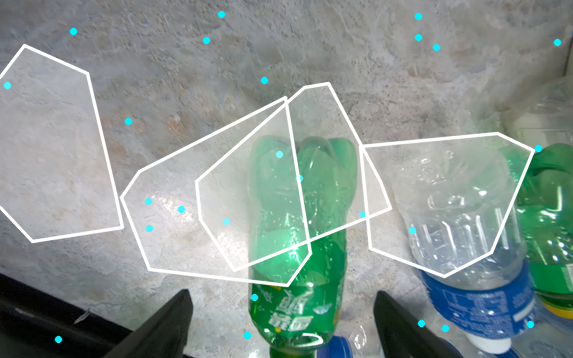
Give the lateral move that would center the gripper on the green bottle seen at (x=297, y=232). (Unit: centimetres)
right: 0.8 cm

